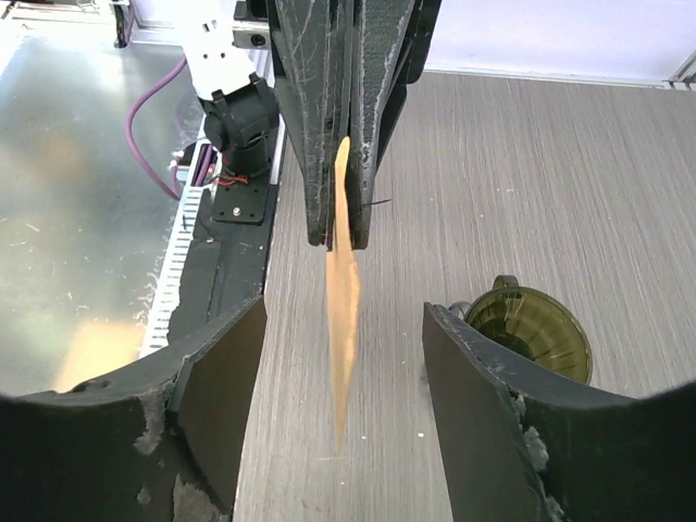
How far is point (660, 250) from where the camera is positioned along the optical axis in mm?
582

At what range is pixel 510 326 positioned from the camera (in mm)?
387

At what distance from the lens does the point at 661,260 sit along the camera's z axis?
57.5 centimetres

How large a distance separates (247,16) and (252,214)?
0.413 m

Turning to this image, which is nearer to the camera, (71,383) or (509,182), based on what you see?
(71,383)

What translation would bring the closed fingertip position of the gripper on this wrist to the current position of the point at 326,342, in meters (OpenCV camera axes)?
(-0.024, 0.078, 0.351)

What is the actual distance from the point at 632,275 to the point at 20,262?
791 mm

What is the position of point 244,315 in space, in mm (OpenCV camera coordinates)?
(-31, 16, 126)

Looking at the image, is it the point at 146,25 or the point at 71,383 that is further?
the point at 146,25

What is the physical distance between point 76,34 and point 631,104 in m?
0.958

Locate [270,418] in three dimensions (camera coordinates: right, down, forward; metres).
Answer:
(-0.086, 0.171, 0.460)

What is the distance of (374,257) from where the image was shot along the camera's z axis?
557 mm

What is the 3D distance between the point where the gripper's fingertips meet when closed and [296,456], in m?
0.353

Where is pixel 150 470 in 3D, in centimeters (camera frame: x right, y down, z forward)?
(-3.1, 3.3, 6.6)

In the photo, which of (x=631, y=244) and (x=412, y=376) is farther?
(x=631, y=244)

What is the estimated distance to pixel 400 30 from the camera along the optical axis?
0.120 m

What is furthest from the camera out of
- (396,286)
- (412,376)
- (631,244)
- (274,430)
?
(631,244)

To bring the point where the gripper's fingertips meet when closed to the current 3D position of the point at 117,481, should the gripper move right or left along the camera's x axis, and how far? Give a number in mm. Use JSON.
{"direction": "left", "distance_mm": 31}

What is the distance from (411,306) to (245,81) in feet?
1.067

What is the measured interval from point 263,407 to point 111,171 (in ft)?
1.311

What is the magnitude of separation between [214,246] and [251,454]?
255mm

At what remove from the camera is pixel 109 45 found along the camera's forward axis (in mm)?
720

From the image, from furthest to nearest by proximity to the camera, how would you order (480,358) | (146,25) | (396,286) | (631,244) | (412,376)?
(146,25) → (631,244) → (396,286) → (412,376) → (480,358)

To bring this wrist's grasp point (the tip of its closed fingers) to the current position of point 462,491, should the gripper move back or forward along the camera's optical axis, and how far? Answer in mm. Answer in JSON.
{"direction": "back", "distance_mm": 53}

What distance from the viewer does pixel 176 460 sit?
0.075 metres

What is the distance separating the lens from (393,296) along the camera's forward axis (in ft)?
1.747

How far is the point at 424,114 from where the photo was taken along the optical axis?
26.73 inches
